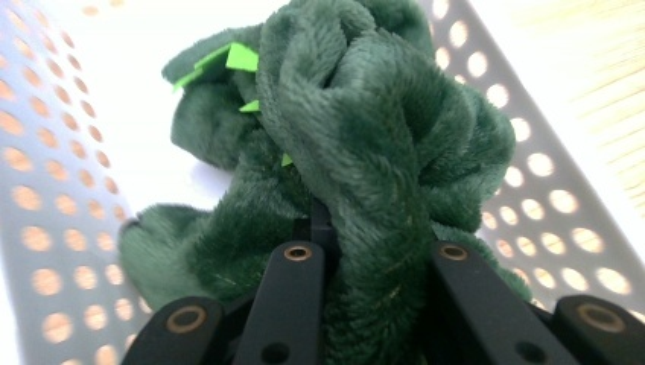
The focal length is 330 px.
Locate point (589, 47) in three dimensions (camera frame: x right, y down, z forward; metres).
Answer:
(0.158, -0.079, 0.193)

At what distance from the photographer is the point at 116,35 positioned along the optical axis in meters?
0.182

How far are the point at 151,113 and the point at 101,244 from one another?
0.075 m

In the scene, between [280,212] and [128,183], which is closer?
[280,212]

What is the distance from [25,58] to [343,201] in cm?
14.3

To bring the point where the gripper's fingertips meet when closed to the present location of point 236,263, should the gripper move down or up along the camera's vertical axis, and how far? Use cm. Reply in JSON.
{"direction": "down", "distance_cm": 1.8}

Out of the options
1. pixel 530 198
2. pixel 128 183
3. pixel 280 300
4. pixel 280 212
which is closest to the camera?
pixel 280 300

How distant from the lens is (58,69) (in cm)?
14.9

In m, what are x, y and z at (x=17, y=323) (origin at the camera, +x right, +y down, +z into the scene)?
(-0.080, 0.037, 0.086)

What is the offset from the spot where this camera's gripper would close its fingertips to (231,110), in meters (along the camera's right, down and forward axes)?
(-0.045, -0.034, 0.013)

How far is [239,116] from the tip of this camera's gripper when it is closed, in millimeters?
53

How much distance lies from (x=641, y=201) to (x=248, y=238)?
0.668 ft

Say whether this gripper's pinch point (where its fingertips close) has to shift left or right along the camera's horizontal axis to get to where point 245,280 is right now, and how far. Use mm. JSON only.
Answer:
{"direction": "left", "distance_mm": 33}

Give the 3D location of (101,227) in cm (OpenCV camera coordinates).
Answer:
(-8.9, 1.9, 13.3)

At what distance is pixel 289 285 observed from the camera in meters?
0.065

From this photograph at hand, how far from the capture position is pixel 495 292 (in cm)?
6.1

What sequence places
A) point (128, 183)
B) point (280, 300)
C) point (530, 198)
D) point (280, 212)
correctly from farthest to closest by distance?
point (128, 183) → point (530, 198) → point (280, 212) → point (280, 300)

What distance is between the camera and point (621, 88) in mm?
187

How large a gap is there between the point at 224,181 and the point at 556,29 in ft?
0.694

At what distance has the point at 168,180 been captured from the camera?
164 mm

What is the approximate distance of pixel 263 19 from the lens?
0.188m

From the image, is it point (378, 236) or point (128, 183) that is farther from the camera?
point (128, 183)

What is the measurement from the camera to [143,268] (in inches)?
4.47

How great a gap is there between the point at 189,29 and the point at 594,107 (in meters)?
0.232

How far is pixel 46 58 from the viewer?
0.471 ft
